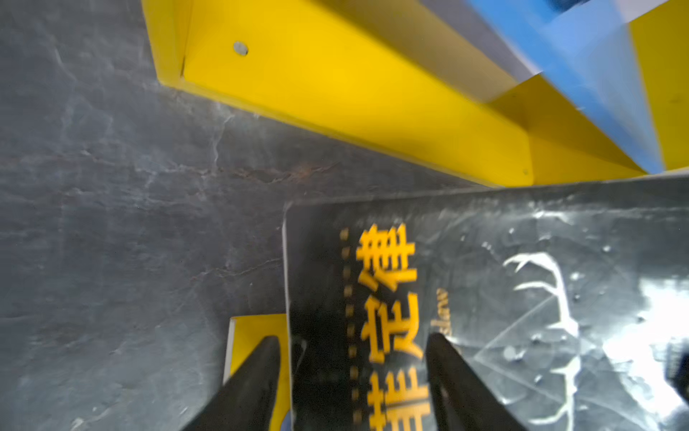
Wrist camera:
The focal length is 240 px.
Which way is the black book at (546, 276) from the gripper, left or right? right
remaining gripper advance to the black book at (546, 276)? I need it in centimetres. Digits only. 2.4
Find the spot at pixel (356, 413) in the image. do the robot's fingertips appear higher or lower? higher
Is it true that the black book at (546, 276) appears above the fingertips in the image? yes
